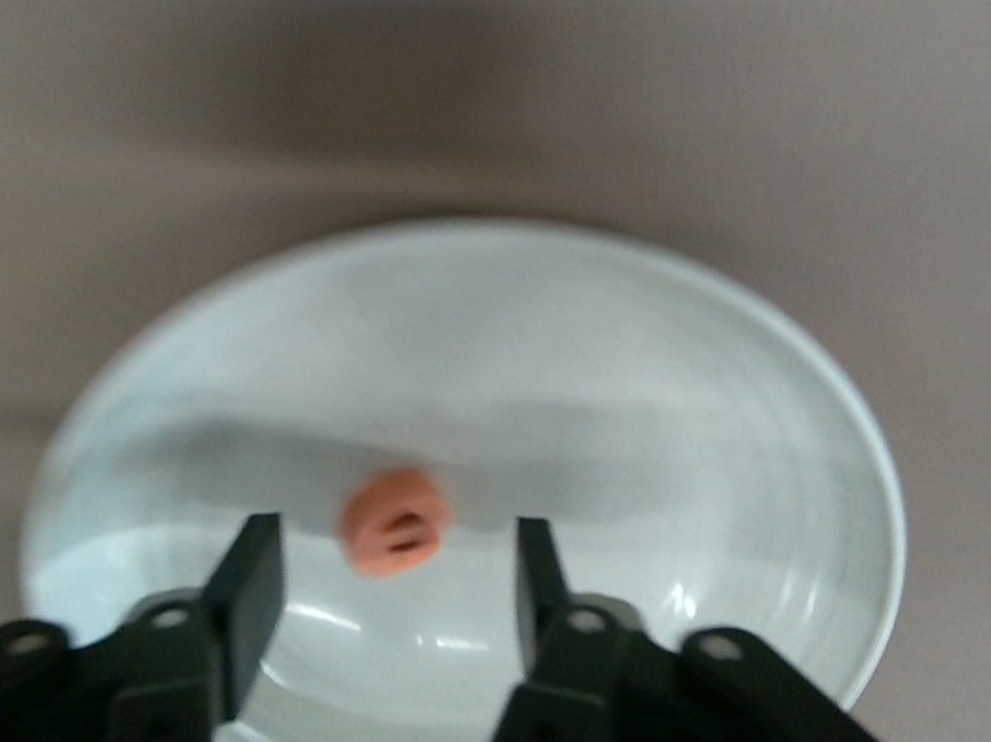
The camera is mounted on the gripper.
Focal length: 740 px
vertical distance from gripper axis to the beige plate at (748, 401) (gripper frame)? A rough figure will do.
Up: 34 mm
Is the beige plate at (748, 401) further left than the gripper is? Yes or no?
No
